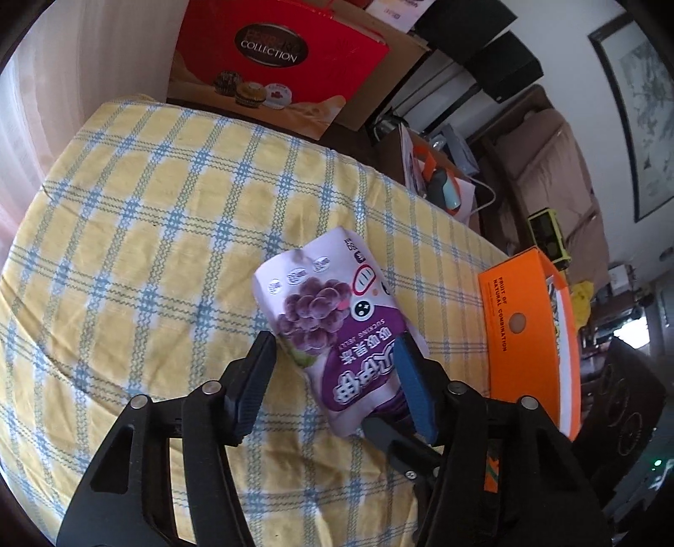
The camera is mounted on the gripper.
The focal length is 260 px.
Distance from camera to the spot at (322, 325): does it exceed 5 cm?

Yes

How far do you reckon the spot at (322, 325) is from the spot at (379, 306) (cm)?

3.2 cm

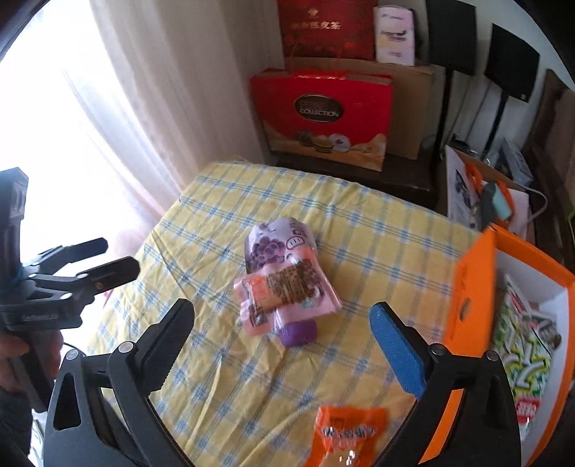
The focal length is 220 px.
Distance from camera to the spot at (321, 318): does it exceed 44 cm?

No

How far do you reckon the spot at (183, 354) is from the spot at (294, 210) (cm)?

19.8 cm

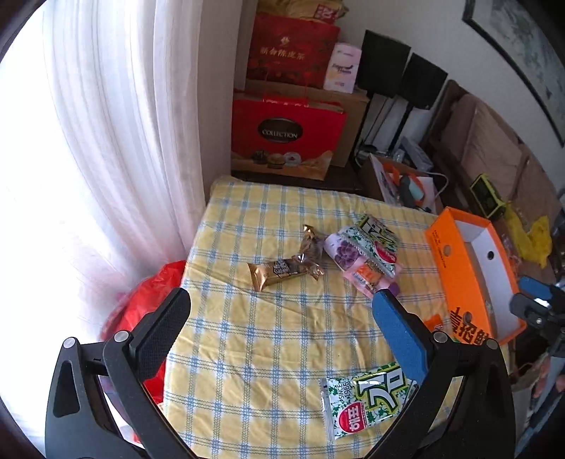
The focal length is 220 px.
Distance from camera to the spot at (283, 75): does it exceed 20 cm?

Yes

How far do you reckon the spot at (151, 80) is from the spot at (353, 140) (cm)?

63.0 cm

